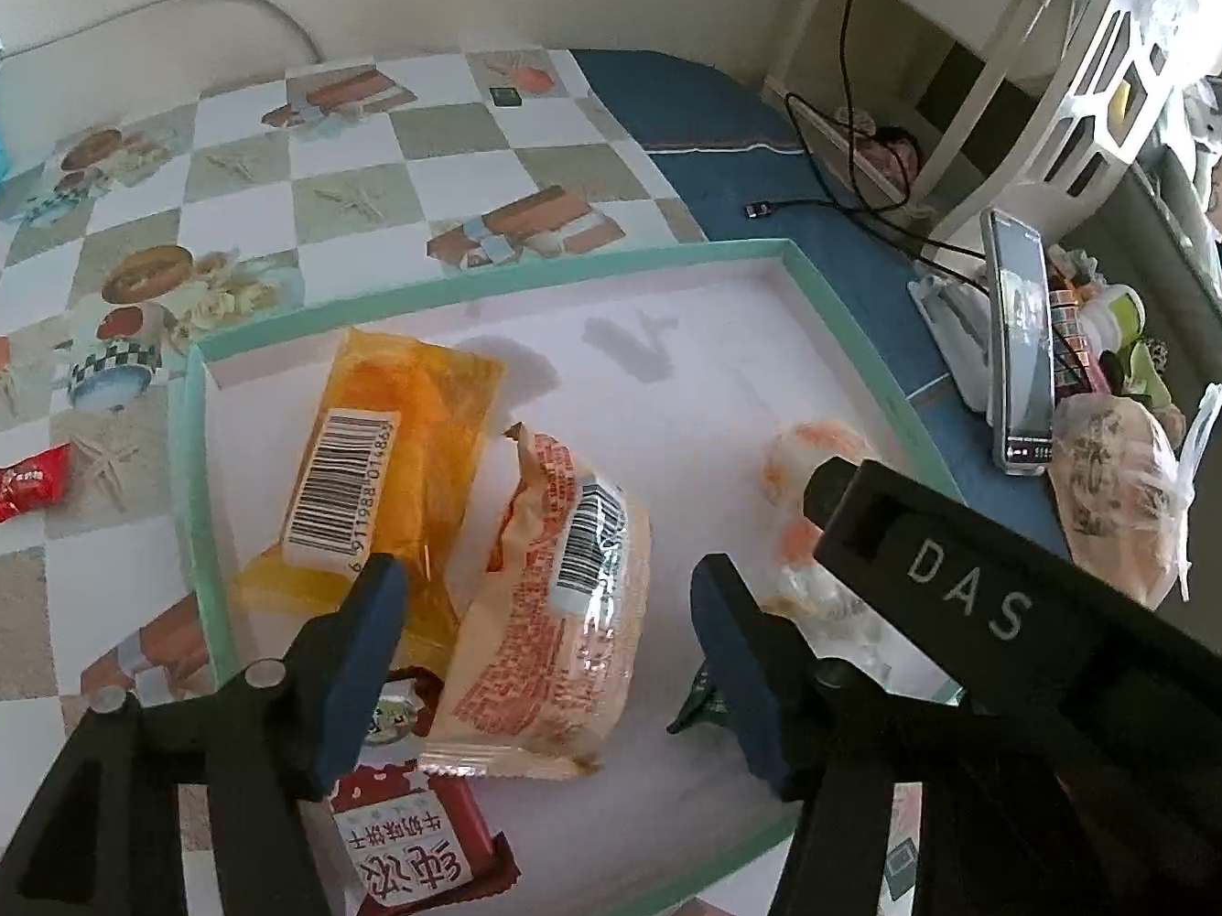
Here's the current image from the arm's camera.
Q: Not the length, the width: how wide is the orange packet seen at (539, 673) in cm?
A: 4.7 centimetres.
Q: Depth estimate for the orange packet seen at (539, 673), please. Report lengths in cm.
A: 13.2 centimetres.
